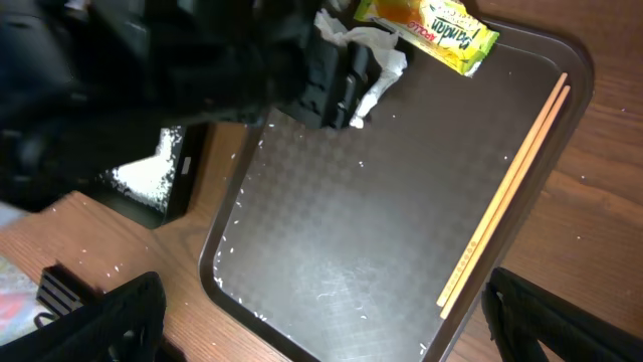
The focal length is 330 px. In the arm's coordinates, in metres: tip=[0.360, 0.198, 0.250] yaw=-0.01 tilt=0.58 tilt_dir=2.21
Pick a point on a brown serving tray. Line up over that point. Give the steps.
Brown serving tray: pixel (356, 204)
Going straight down, the gripper lands at: (412, 218)
Gap right in the image ≈ -0.059 m
Gap up in the image ≈ 0.013 m
Image right, in the arm's axes = (cos(yaw), sin(yaw)) = (cos(-0.01), sin(-0.01)) = (1.000, -0.010)
Image up, in the arm's axes = (-sin(yaw), cos(yaw)) = (0.010, 1.000)
Move = gap right * image right + gap up * image up = -0.059 * (1.000, -0.010) + 0.013 * (0.010, 1.000) = (-0.059, 0.014) m
New position = tip + move = (0.360, 0.198) + (-0.059, 0.014) = (0.301, 0.212) m
Distance to move = sqrt((-0.059)^2 + 0.014^2) = 0.061 m
Lined up to begin with (within 0.02 m)? 0.061 >= 0.02, so no
